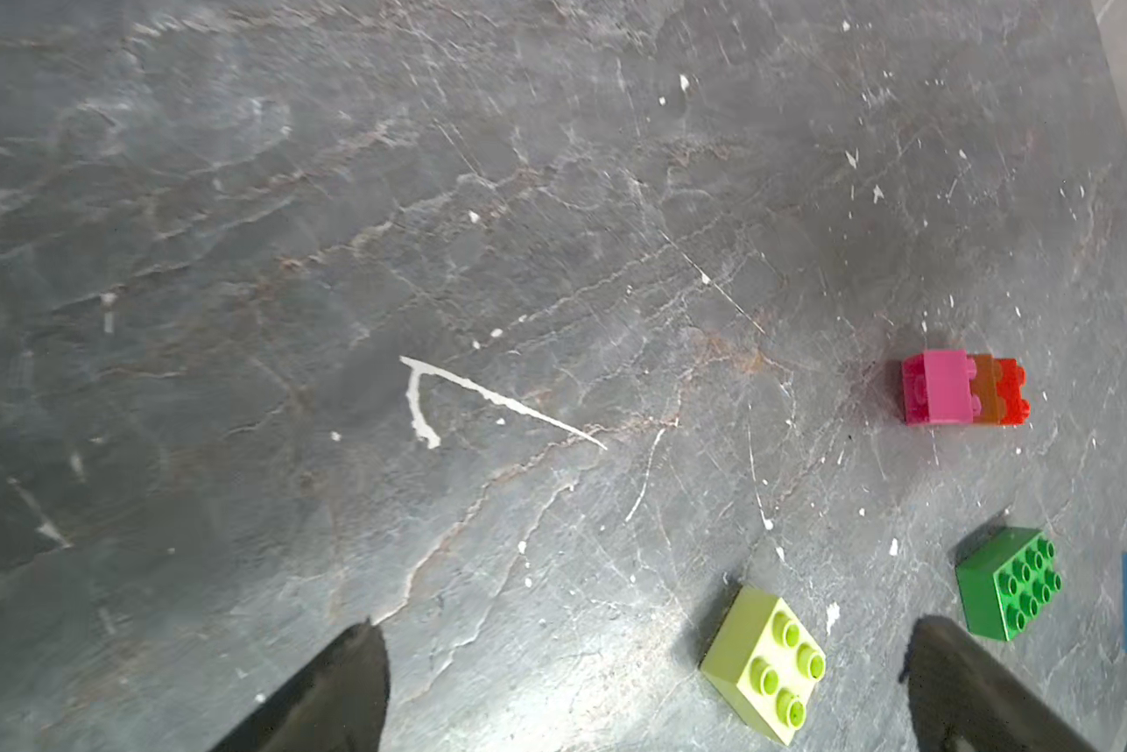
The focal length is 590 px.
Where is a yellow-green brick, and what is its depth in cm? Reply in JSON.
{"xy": [764, 663], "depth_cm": 19.3}
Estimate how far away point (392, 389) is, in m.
0.160
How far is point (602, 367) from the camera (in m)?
0.199
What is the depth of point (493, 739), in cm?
16.1
